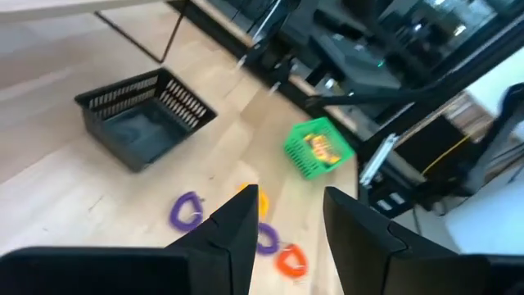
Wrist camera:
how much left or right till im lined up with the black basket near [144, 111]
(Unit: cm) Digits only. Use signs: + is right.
-19.8
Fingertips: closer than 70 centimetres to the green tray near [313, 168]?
yes
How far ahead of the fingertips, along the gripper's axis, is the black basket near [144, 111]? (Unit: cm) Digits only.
30.9
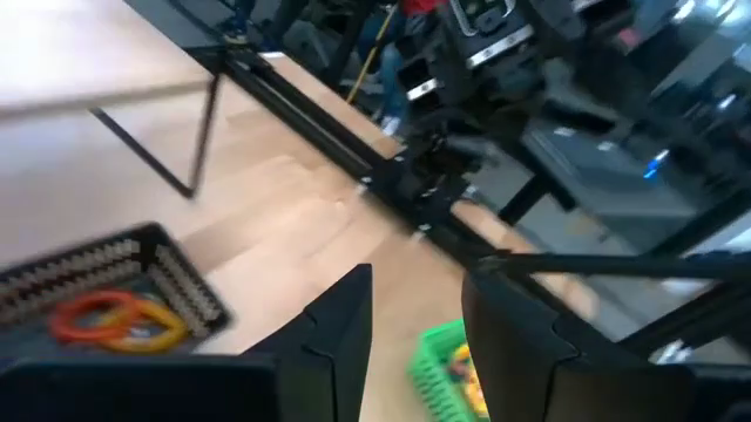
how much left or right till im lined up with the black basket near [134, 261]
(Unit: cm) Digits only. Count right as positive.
-21.6
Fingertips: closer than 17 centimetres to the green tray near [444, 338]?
no
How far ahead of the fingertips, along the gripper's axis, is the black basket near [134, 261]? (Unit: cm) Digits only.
18.7
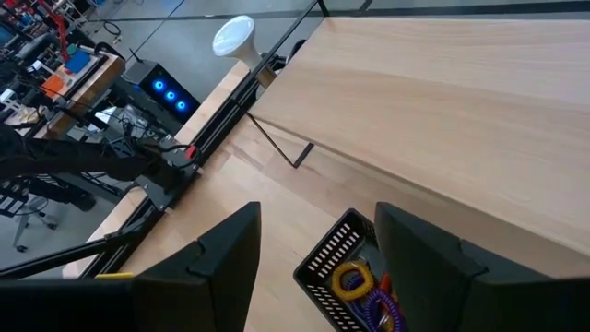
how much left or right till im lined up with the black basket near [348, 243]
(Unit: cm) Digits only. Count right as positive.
+6.1
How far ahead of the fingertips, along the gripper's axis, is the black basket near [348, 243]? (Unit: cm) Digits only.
23.3
